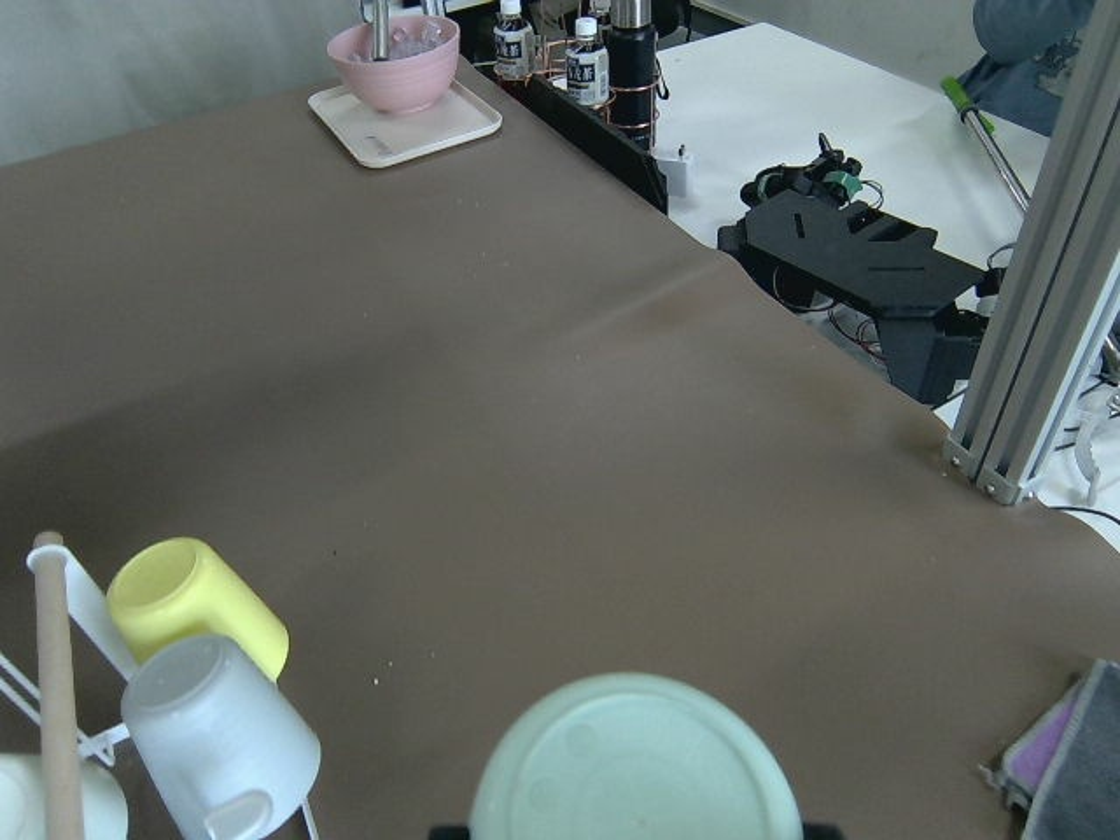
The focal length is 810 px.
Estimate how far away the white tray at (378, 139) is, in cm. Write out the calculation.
Real size ≈ 25.8 cm
Edge pixels: (330, 128), (500, 120)
Apparent size = √((500 - 330)² + (128 - 120)²) = 170 px
Distance from the camera = focal length × real size / apparent size = 810 × 25.8 / 170 = 122.9 cm
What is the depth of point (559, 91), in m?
1.150
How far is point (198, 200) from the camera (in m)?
1.092
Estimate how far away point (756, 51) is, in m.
1.539
